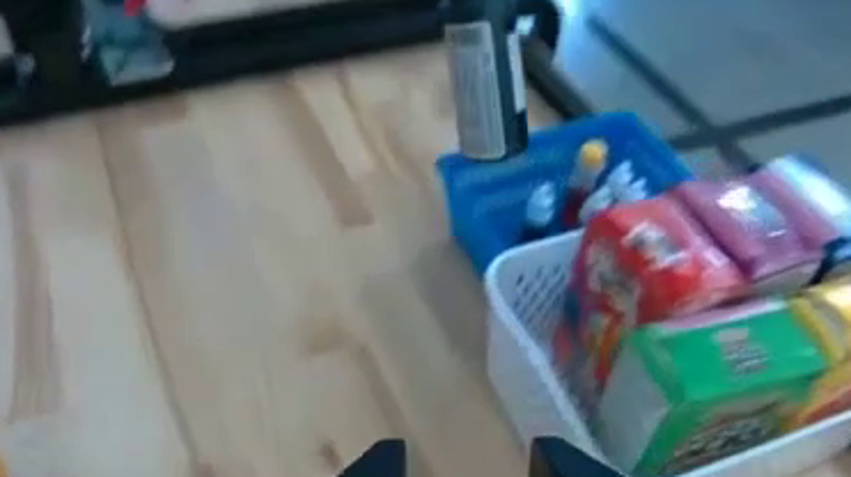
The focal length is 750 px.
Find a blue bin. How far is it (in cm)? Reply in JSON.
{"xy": [487, 186], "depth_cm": 50.3}
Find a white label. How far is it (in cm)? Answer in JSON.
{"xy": [471, 35], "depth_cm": 33.9}
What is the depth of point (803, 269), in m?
0.335
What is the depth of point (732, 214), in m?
0.354
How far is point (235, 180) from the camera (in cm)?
54.9
